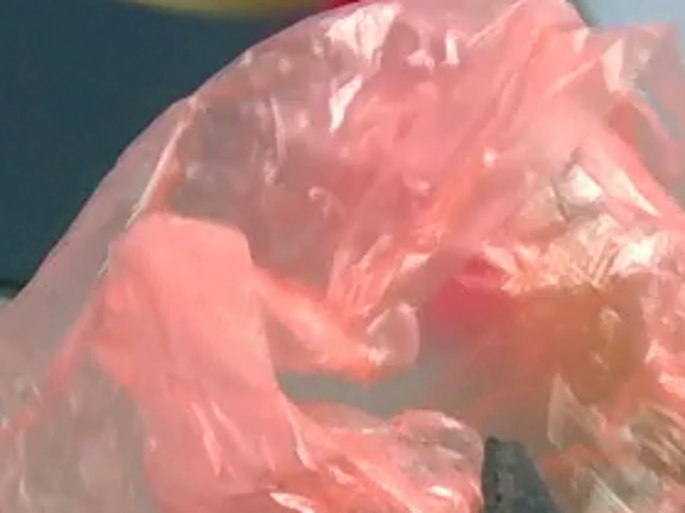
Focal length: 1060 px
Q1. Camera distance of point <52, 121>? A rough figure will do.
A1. 20 inches

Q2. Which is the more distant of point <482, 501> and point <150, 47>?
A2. Point <150, 47>

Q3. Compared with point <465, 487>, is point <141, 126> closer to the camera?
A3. Nope

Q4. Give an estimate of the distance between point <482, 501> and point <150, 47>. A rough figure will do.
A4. 15 inches

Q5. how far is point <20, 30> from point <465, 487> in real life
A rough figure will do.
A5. 15 inches

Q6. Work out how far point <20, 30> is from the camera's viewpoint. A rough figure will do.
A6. 18 inches

